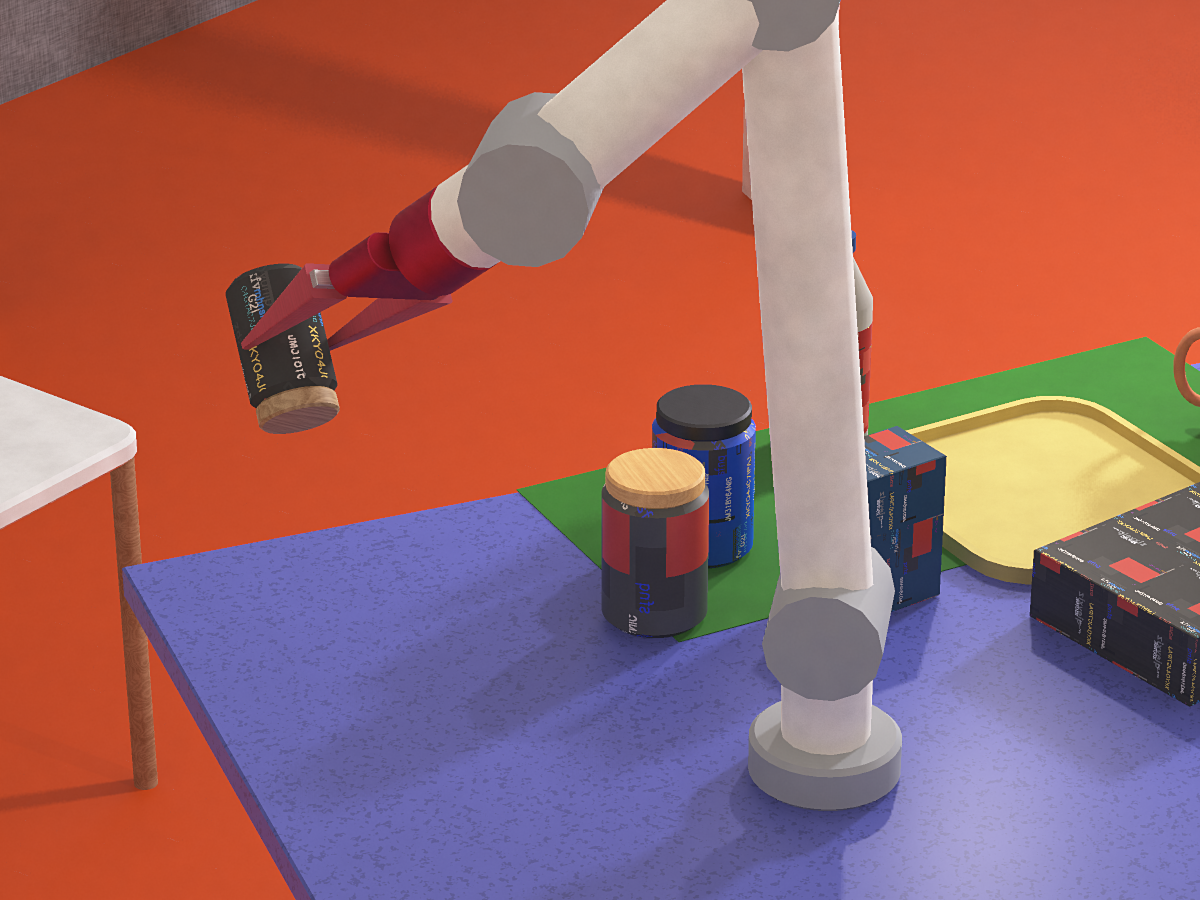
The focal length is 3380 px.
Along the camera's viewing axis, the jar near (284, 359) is 2.32 metres out.
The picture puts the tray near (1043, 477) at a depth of 2.84 metres.
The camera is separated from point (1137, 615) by 2.54 metres.
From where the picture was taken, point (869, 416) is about 2.95 metres away.
